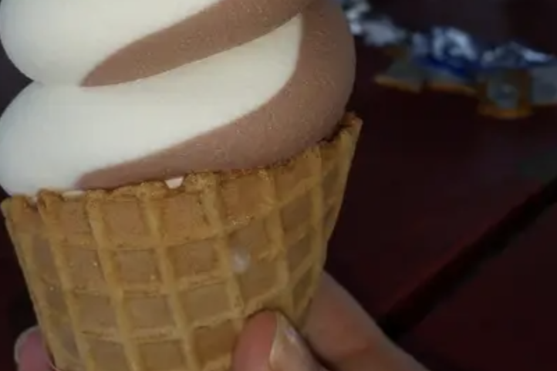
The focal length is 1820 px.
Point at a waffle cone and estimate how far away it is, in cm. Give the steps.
Pixel: (177, 268)
Endpoints: (39, 322), (342, 196)
Size in pixels = √((342 − 39)² + (322 − 196)²) = 328 px
Real size ≈ 6.2 cm
Distance = focal length × real size / size in pixels = 1820 × 6.2 / 328 = 34.4 cm
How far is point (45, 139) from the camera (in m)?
0.35
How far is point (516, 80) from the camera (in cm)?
46.5
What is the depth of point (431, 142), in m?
0.45
